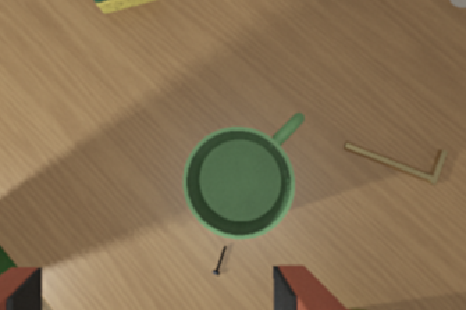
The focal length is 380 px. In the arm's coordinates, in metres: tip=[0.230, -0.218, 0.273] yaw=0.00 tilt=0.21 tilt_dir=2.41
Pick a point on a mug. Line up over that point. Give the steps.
Mug: pixel (241, 180)
Going straight down, the gripper lands at: (216, 217)
Error right in the image ≈ 0.026 m
Error up in the image ≈ 0.037 m
Image right, in the arm's axes = (cos(yaw), sin(yaw)) = (cos(0.00), sin(0.00)) = (1.000, 0.000)
Image up, in the arm's axes = (-sin(yaw), cos(yaw)) = (0.000, 1.000)
Move = error right × image right + error up × image up = 0.026 × (1.000, 0.000) + 0.037 × (0.000, 1.000) = (0.026, 0.037) m
Goal = tip + move = (0.230, -0.218) + (0.026, 0.037) = (0.256, -0.181) m
Distance to move = √(0.026² + 0.037²) = 0.045 m
Lined up before the move (within 0.02 m)? 0.045 ≥ 0.02, so no
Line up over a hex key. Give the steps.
Hex key: pixel (399, 166)
Going straight down, the gripper lands at: (216, 217)
Error right in the image ≈ 0.170 m
Error up in the image ≈ 0.048 m
Image right, in the arm's axes = (cos(yaw), sin(yaw)) = (cos(0.00), sin(0.00)) = (1.000, 0.000)
Image up, in the arm's axes = (-sin(yaw), cos(yaw)) = (0.000, 1.000)
Move = error right × image right + error up × image up = 0.170 × (1.000, 0.000) + 0.048 × (0.000, 1.000) = (0.170, 0.048) m
Goal = tip + move = (0.230, -0.218) + (0.170, 0.048) = (0.400, -0.170) m
Distance to move = √(0.170² + 0.048²) = 0.177 m
Lined up before the move (within 0.02 m)? 0.177 ≥ 0.02, so no
